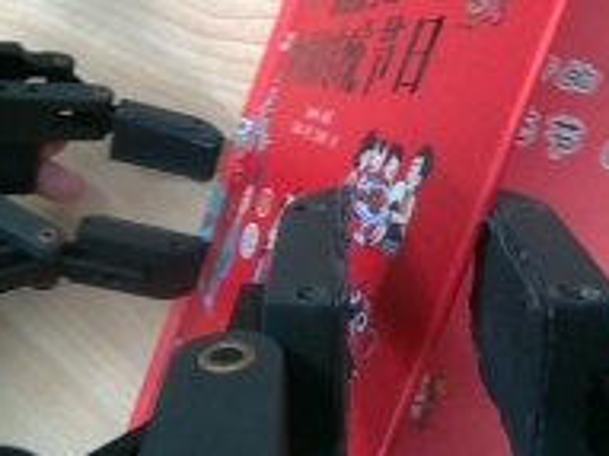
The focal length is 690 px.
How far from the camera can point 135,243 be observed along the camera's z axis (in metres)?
0.213

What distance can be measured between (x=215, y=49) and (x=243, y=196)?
0.082 meters

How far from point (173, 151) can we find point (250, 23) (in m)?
0.059

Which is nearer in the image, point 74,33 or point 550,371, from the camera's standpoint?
point 550,371

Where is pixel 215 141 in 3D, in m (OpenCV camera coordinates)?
(-0.033, -0.033, 0.263)

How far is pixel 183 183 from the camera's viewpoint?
28.2cm

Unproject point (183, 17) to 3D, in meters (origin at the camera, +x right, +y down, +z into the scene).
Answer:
(-0.050, -0.088, 0.291)

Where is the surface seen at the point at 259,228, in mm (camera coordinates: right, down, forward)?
(-12, 0, 202)

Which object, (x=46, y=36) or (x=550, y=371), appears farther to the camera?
(x=46, y=36)

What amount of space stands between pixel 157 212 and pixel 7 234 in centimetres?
9.1

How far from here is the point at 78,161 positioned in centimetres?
31.7

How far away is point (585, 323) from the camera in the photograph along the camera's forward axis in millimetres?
70

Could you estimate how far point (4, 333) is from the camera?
1.091 feet

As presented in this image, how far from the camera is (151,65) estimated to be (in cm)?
29.8

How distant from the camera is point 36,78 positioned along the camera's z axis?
0.259 metres

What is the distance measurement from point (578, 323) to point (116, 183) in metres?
0.258

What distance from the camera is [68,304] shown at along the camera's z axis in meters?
0.311

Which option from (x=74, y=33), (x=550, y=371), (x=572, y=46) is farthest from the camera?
(x=74, y=33)

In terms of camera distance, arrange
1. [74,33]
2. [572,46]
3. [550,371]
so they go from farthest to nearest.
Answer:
[74,33] > [572,46] > [550,371]

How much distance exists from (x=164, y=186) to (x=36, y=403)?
0.116 meters

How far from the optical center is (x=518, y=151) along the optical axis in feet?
0.675

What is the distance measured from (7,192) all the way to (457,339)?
18.0cm
